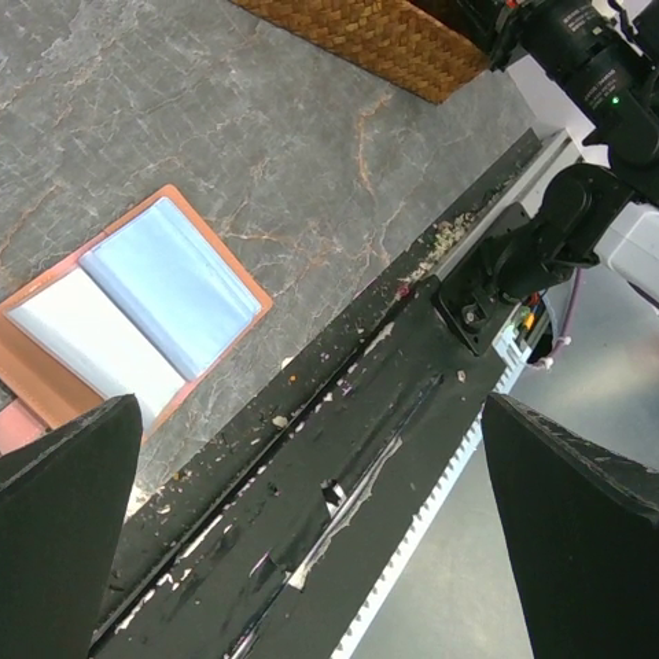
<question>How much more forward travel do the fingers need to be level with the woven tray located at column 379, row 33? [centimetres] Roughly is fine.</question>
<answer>43 cm</answer>
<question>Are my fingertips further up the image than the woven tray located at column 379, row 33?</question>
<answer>No</answer>
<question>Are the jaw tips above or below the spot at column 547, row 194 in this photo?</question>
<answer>Below</answer>
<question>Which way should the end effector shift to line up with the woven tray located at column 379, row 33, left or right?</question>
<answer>Right</answer>
